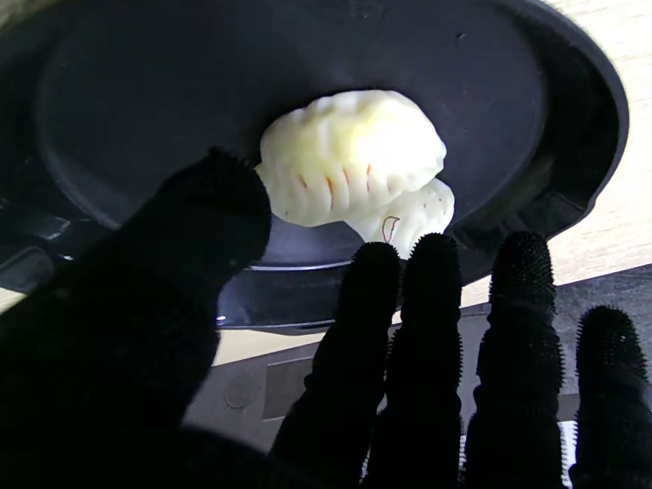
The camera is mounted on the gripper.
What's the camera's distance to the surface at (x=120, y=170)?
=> 15.2 centimetres.
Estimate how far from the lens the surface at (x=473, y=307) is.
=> 41.7 centimetres.
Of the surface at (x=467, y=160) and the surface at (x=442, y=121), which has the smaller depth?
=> The surface at (x=442, y=121).
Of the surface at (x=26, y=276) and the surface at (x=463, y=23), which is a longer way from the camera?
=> The surface at (x=26, y=276).
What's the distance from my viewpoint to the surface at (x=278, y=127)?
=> 14.0 centimetres.
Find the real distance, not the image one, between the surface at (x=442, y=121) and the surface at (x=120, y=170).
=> 11.9 centimetres.
